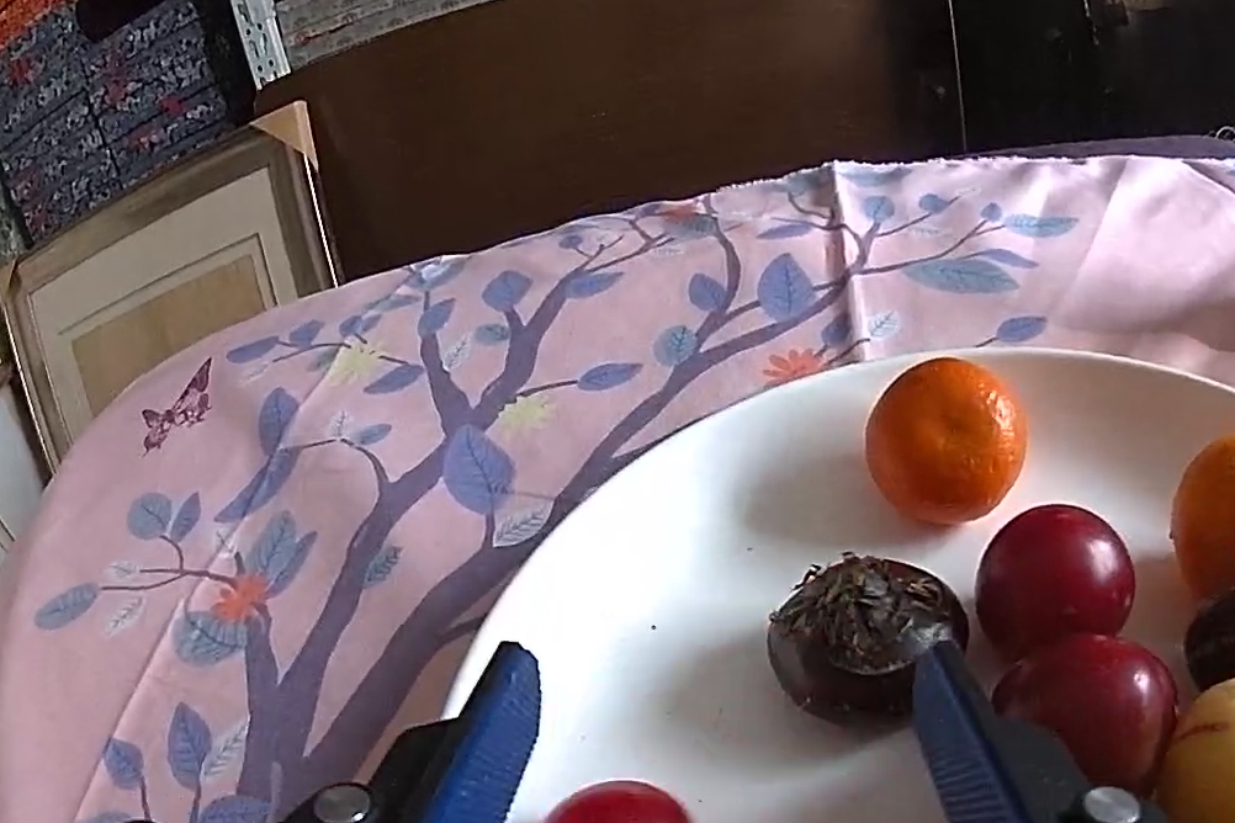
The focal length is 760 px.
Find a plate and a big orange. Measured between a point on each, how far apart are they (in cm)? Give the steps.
Plate: at (643, 606), depth ≈ 19.3 cm
Big orange: at (944, 434), depth ≈ 18.9 cm
Difference in the image plane ≈ 8.9 cm
Depth difference = 19.3 − 18.9 = 0.4 cm
Total distance = √(difference in the image plane² + depth difference²) = √(8.9² + 0.4²) = 8.9 cm
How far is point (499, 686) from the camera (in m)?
0.101
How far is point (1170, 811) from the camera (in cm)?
10.9
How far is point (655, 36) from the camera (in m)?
0.853
